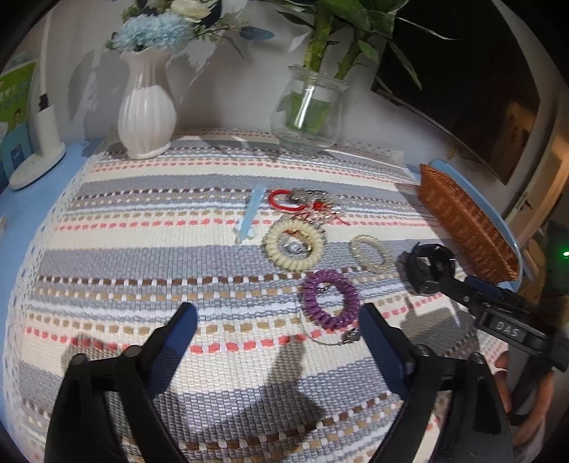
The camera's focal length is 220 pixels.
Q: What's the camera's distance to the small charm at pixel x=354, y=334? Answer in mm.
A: That's 164 mm.
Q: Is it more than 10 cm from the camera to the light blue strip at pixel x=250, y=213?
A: yep
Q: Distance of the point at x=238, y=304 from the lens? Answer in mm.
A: Roughly 163 mm.
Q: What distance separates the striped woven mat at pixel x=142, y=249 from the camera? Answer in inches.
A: 6.8 in.
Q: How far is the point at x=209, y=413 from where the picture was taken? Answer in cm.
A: Close to 10.2 cm.
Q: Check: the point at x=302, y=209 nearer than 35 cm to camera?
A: yep
